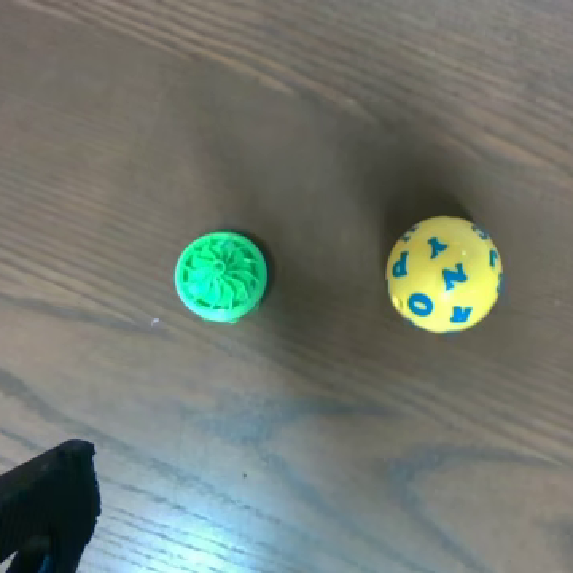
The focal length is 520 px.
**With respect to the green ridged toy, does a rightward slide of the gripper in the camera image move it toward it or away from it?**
away from it

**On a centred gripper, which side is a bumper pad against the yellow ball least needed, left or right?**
left

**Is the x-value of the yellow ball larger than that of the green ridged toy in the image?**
yes

